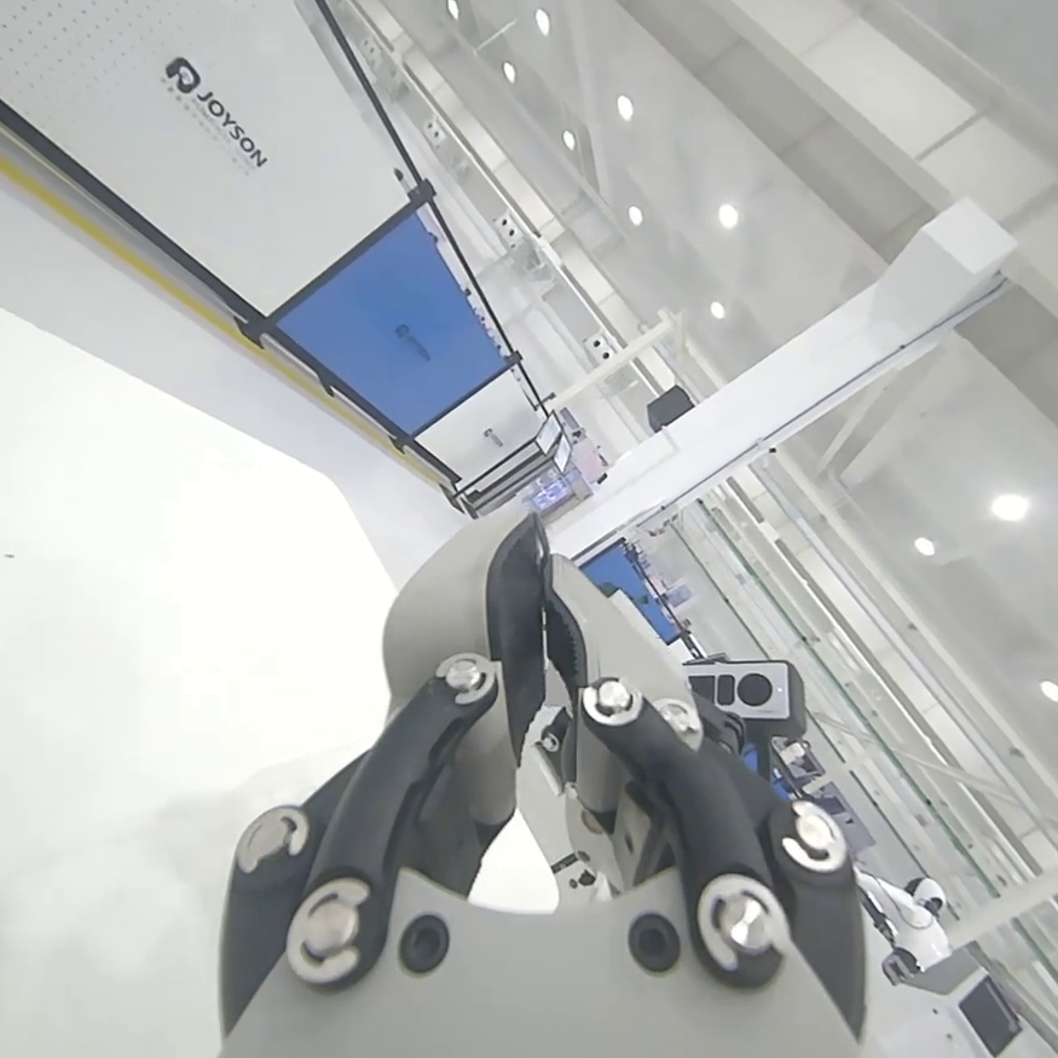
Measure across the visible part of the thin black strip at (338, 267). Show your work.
Actual span ~ 94.3 cm
Endpoints: (273, 324), (431, 186)
Apparent span = sqrt((431 - 273)**2 + (324 - 186)**2) = 210 px
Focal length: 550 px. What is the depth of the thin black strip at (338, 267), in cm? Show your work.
Depth = focal length * actual span / apparent span = 550 * 94.3 / 210 = 247.0 cm
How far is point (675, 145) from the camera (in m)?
3.905
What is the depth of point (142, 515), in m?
0.379
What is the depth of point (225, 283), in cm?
226.1
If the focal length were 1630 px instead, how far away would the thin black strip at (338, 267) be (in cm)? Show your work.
Depth = focal length * actual span / apparent span = 1630 * 94.3 / 210 = 731.9 cm
